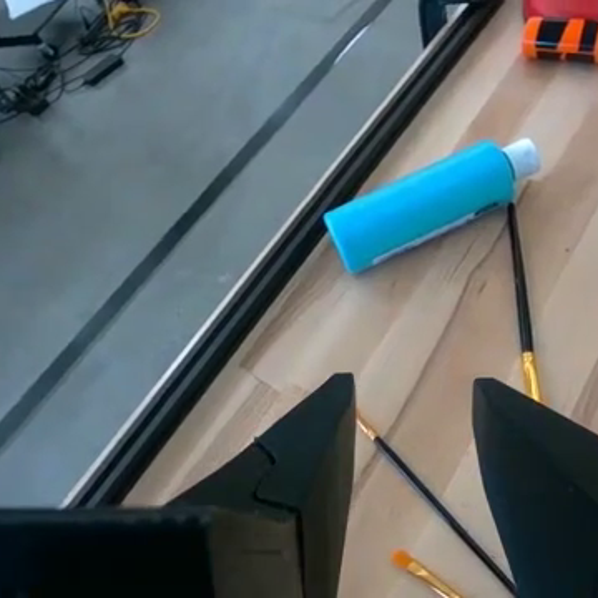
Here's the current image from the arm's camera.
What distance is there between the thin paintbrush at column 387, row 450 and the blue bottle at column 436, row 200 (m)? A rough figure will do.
0.18
